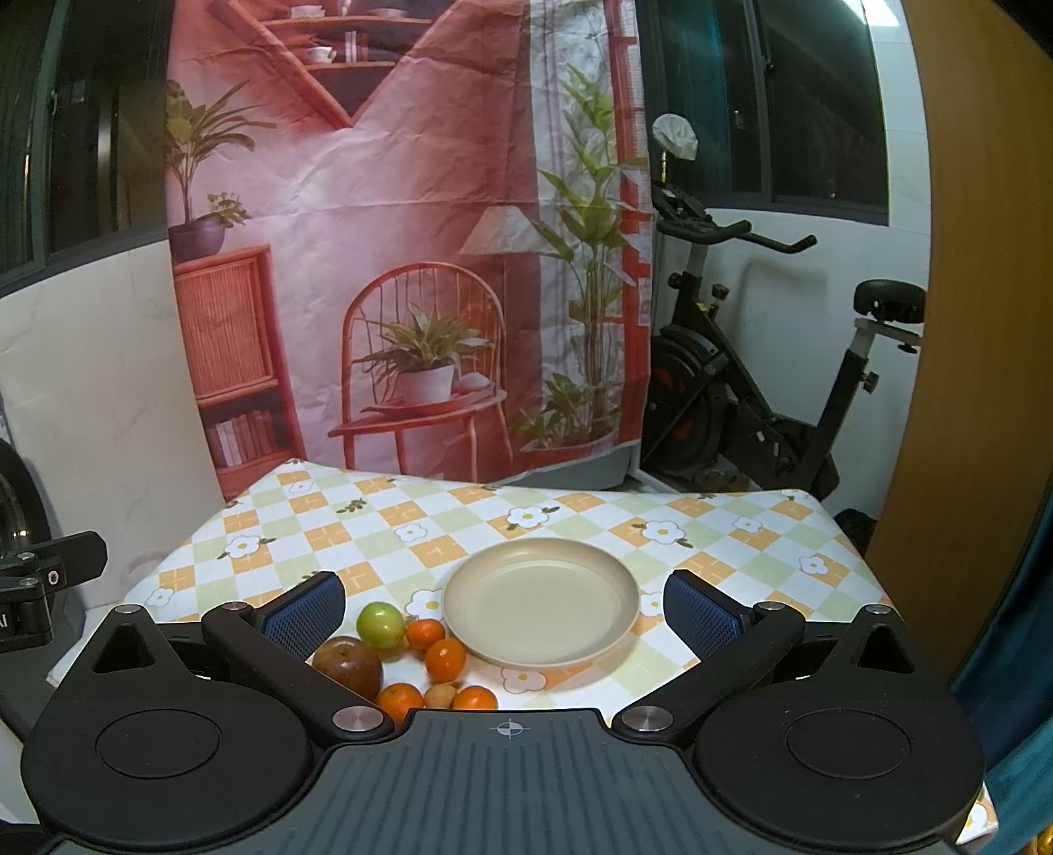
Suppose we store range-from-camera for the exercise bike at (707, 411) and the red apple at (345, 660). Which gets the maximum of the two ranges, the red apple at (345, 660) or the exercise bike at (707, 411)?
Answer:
The exercise bike
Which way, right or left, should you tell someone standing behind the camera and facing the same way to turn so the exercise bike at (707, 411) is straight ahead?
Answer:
Right
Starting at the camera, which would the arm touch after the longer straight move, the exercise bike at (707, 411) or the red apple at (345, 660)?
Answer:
The exercise bike
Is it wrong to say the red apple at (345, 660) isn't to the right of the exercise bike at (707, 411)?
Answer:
No
